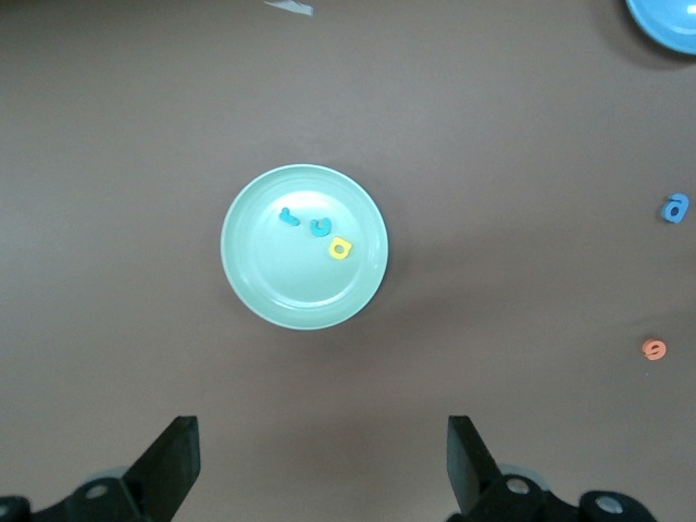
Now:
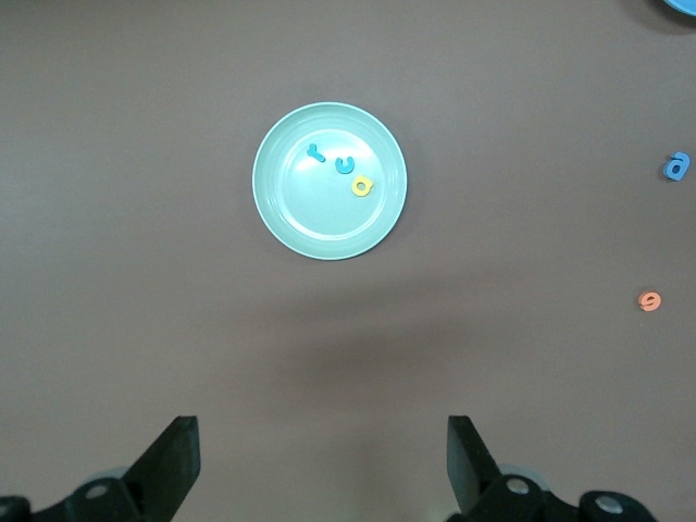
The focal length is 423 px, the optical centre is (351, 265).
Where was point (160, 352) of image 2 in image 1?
[138, 431]
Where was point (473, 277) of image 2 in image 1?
[465, 336]
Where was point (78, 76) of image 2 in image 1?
[29, 147]
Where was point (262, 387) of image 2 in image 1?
[249, 461]
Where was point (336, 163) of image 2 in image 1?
[311, 226]
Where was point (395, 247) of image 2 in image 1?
[380, 309]
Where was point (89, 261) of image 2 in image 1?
[55, 340]
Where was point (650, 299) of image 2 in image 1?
[655, 348]
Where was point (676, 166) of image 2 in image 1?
[675, 208]
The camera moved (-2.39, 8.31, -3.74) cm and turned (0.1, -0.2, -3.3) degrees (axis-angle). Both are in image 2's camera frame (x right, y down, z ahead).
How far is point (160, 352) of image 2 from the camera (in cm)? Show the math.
Same point in image 1: (138, 431)
Lens distortion: small
Corrected for the turn = (138, 431) rotated by (-0.1, 0.2, 3.3) degrees = (131, 419)
Shift in y = 419 - 352 = 67 px
Pixels from centre = 419 - 265 = 154 px
Depth = (focal length × move down - pixels from centre × move ahead) / shift = (423 × 8.31 - 154 × (-3.74)) / 67 = (3515.13 - (-575.96)) / 67 = 4091.09 / 67 = 61.1 cm
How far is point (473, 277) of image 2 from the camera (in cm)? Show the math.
Same point in image 1: (465, 336)
Lens distortion: small
Corrected for the turn = (465, 336) rotated by (-0.1, 0.2, 3.3) degrees = (462, 343)
Shift in y = 343 - 277 = 66 px
Pixels from centre = 343 - 265 = 78 px
Depth = (focal length × move down - pixels from centre × move ahead) / shift = (423 × 8.31 - 78 × (-3.74)) / 66 = (3515.13 - (-291.72)) / 66 = 3806.85 / 66 = 57.7 cm
